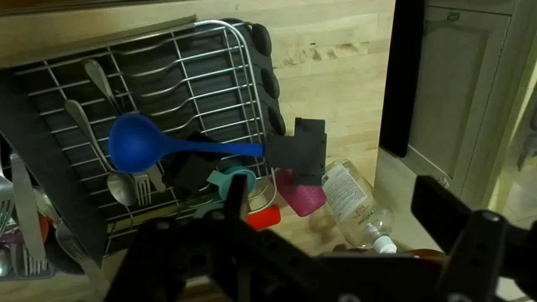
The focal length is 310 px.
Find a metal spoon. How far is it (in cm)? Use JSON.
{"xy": [120, 183], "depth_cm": 50.9}
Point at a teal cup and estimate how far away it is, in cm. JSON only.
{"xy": [220, 178], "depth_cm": 51.7}
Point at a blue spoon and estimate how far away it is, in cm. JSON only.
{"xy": [140, 144], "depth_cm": 43.3}
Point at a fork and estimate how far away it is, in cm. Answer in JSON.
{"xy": [142, 185], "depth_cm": 53.7}
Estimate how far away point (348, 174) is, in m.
0.61
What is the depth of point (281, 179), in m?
0.52
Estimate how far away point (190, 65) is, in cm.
47.6
